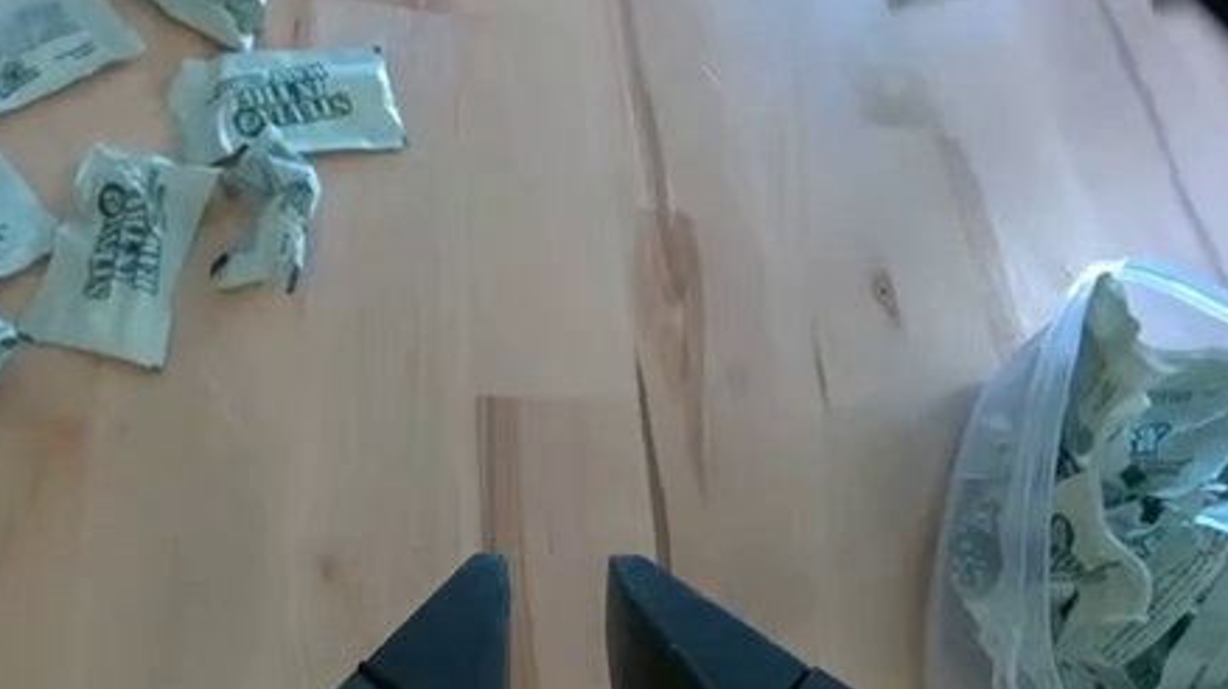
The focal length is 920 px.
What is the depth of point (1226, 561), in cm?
19.0
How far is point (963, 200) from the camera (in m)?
0.298
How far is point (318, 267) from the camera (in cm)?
23.0
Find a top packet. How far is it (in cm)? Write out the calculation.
Location: (318, 93)
Endpoints: (175, 110), (393, 96)
Size in the image = sqrt((393 - 175)^2 + (110 - 96)^2) = 218 px
Actual size ≈ 5.8 cm
Distance = focal length * actual size / size in the image = 920 * 5.8 / 218 = 24.5 cm
